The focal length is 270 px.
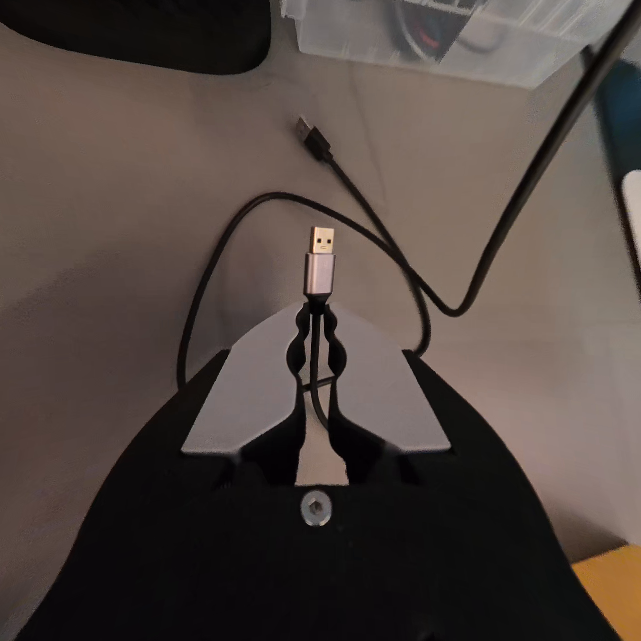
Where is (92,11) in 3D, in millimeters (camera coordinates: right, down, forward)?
(-145, -197, 171)

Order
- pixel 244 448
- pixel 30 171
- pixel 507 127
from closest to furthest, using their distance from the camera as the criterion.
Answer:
pixel 244 448 < pixel 30 171 < pixel 507 127

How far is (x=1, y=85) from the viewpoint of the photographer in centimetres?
16.7

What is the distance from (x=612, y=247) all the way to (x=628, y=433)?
0.196m

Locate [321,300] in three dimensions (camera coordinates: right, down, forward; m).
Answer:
(0.000, -0.010, 0.136)

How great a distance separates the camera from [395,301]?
218 millimetres

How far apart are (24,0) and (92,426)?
10.21 inches

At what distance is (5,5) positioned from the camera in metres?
0.163

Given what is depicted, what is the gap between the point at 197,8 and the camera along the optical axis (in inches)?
7.45

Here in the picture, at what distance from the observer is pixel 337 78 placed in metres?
0.233

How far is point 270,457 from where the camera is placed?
0.070 metres

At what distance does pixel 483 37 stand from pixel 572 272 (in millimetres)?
232

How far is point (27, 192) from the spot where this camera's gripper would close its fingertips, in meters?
0.190

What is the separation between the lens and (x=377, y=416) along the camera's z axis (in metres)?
0.072

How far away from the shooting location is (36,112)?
17.0 cm

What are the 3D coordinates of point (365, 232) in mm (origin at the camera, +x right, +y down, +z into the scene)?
(36, -70, 214)

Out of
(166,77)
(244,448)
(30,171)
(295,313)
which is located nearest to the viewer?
(244,448)

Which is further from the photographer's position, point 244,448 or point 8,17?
point 8,17

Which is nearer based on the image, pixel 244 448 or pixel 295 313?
pixel 244 448

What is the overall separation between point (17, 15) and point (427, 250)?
0.314 m

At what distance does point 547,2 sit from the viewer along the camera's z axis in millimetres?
209

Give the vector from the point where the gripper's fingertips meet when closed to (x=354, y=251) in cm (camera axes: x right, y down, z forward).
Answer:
(2.8, -4.8, 6.9)

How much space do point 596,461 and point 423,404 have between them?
30.6cm

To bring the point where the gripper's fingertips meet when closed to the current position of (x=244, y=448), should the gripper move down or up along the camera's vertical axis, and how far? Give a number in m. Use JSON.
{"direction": "down", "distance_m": 0.037}

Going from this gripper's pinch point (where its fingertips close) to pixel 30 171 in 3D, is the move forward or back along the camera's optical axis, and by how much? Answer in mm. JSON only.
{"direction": "forward", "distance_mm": 19}

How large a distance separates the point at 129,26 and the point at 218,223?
137 mm
